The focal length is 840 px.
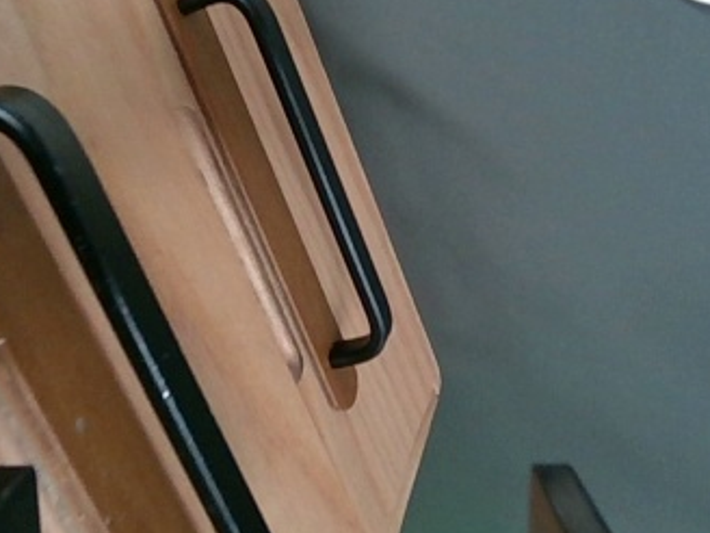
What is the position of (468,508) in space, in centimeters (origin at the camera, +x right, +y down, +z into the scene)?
(7.4, 15.6, 56.2)

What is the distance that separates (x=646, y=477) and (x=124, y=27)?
402mm

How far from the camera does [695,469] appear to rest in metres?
0.500

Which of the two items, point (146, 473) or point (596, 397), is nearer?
point (146, 473)

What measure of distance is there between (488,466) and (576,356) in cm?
10.2

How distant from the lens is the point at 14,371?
196 mm

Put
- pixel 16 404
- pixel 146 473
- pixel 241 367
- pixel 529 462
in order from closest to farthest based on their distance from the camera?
pixel 16 404 < pixel 146 473 < pixel 241 367 < pixel 529 462

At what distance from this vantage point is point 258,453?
0.970ft

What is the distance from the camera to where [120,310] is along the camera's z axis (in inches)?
7.53

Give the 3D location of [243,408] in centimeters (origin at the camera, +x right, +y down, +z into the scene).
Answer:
(-3.9, 4.9, 29.3)

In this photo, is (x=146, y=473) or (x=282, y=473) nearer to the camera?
(x=146, y=473)

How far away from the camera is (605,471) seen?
1.703 ft

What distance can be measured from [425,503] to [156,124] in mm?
371

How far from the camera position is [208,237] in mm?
297

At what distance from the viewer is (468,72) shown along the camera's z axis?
42.8 centimetres

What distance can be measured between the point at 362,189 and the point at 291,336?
0.453ft

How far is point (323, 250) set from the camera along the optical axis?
0.384 meters

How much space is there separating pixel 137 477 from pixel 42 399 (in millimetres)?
39

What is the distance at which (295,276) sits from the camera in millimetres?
353

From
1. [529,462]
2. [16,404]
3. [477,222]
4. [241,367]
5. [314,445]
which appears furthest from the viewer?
[529,462]

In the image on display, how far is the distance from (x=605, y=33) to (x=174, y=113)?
8.72 inches

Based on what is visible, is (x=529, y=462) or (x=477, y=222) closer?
(x=477, y=222)

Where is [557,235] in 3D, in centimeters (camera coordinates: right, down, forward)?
(10.9, -1.8, 45.6)
